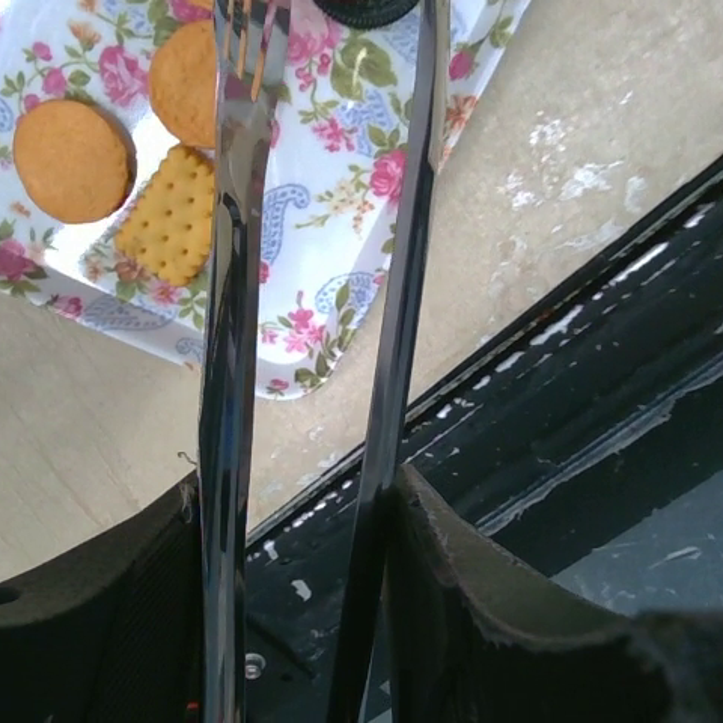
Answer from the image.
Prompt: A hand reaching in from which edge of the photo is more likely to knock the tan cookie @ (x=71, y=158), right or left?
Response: left

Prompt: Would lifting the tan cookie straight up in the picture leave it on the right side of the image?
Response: no

